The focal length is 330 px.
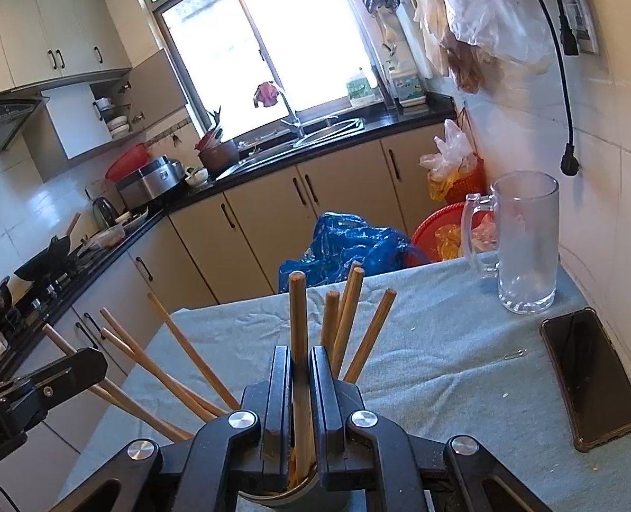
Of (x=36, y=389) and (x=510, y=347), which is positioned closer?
(x=36, y=389)

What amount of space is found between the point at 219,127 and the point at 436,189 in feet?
3.919

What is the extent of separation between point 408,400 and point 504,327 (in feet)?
0.473

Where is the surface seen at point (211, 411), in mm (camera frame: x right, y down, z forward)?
(-70, 106, 196)

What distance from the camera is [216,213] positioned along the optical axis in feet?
4.941

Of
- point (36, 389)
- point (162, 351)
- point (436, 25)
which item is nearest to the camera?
point (36, 389)

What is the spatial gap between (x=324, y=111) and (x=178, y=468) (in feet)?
6.334

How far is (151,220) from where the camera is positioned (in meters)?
1.416

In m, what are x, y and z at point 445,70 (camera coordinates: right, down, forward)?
(0.362, -0.511, 0.738)

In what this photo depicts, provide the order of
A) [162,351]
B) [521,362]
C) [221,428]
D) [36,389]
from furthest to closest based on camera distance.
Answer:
[162,351] > [521,362] > [36,389] > [221,428]

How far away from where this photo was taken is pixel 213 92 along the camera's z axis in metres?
1.806

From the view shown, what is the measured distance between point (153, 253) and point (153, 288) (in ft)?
0.556

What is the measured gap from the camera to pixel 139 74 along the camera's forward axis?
164.2cm

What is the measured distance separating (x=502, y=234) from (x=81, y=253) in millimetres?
1668

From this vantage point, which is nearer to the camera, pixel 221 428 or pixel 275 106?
pixel 221 428

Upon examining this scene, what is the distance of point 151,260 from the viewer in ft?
4.474

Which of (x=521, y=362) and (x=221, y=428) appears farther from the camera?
(x=521, y=362)

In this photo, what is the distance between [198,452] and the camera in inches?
2.45

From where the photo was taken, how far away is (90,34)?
123.9 centimetres

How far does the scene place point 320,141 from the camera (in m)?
1.334

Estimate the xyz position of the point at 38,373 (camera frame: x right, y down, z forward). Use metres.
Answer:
(-0.129, 0.054, 0.103)

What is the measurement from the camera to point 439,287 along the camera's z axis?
430 mm

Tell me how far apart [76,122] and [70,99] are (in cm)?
15.1
